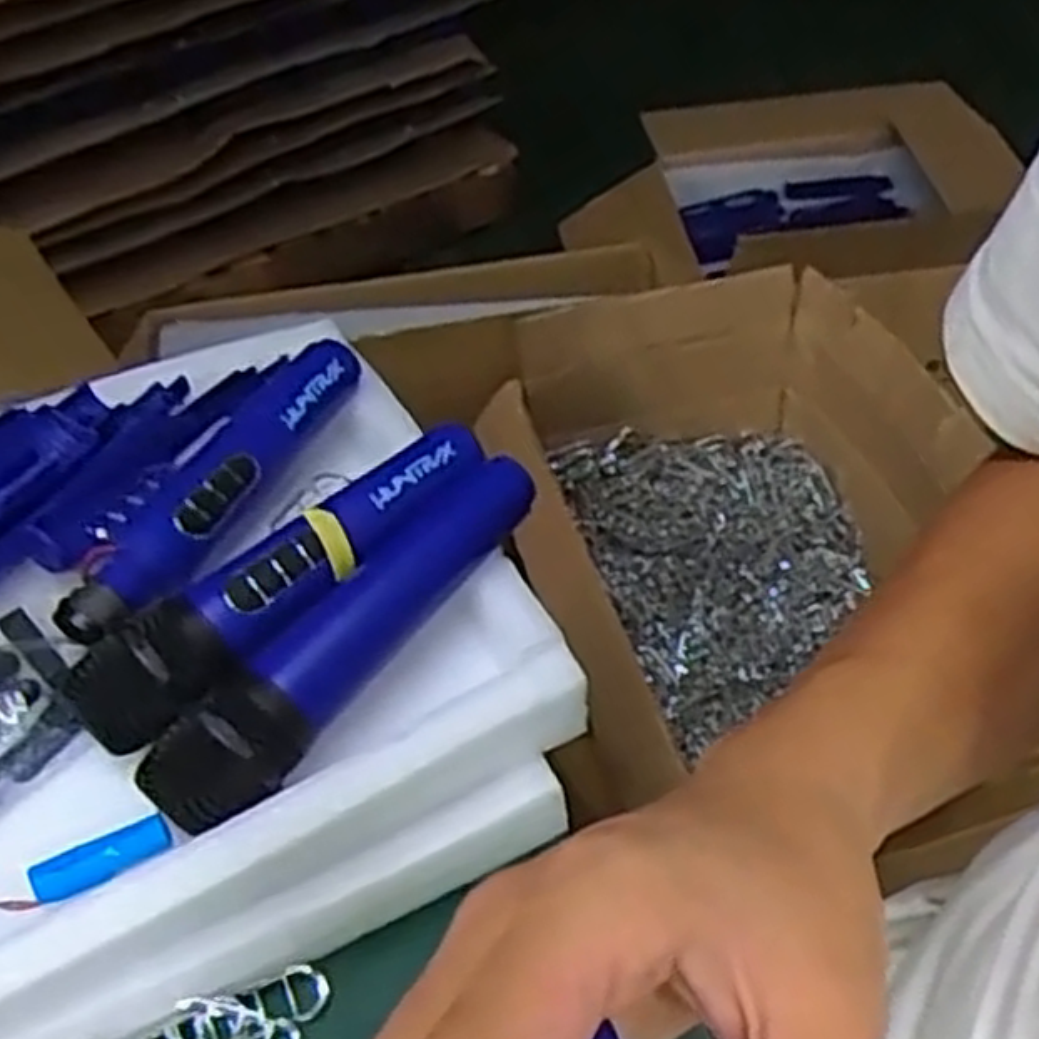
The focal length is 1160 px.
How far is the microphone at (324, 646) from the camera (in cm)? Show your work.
Edge pixels: (158, 812), (533, 486)
Physical size parallel to the image plane ≈ 20.7 cm
Apparent size = √((533 − 158)² + (812 − 486)²) = 497 px
Depth = focal length × physical size ÷ apparent size = 1160 × 20.7 ÷ 497 = 48.3 cm
